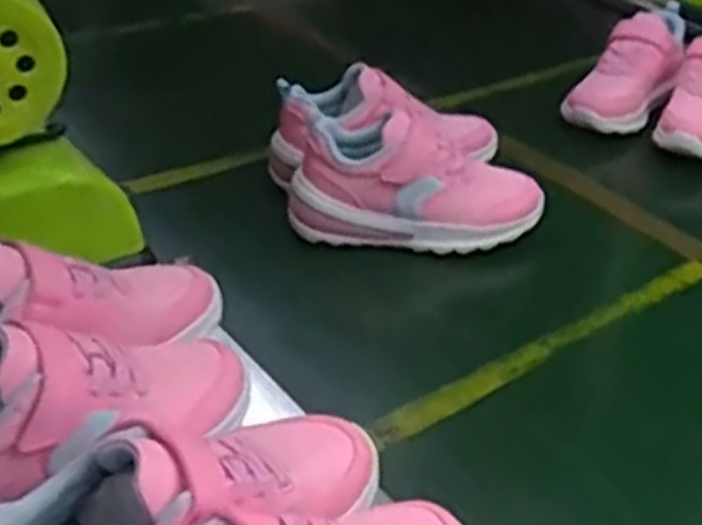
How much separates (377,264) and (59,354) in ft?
1.098

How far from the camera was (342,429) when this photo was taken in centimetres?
52.3

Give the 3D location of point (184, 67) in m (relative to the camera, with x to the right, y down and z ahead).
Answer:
(-0.214, -0.252, 1.314)

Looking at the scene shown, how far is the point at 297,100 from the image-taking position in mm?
799

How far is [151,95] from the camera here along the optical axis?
1.348 meters

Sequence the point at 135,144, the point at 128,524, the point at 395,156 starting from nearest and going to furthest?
1. the point at 128,524
2. the point at 395,156
3. the point at 135,144

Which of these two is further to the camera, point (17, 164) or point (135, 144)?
point (135, 144)

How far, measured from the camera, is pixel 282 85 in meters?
0.824

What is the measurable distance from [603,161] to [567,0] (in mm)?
602

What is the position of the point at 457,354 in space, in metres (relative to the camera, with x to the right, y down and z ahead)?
(0.088, 0.075, 0.817)

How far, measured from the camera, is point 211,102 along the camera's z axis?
1434mm

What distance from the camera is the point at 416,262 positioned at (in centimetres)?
80.0

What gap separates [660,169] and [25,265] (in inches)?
23.72

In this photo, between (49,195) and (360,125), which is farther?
(360,125)

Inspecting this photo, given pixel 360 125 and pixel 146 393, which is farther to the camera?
pixel 360 125

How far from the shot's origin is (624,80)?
947 mm

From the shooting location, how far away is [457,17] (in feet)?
4.527

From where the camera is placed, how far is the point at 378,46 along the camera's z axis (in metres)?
1.310

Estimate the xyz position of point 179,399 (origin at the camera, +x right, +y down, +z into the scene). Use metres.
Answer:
(-0.089, 0.072, 0.539)

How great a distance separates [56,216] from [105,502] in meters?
0.248

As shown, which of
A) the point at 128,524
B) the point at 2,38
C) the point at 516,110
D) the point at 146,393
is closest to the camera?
the point at 128,524

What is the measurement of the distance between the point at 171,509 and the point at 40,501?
0.062 meters

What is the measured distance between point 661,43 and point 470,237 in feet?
1.113
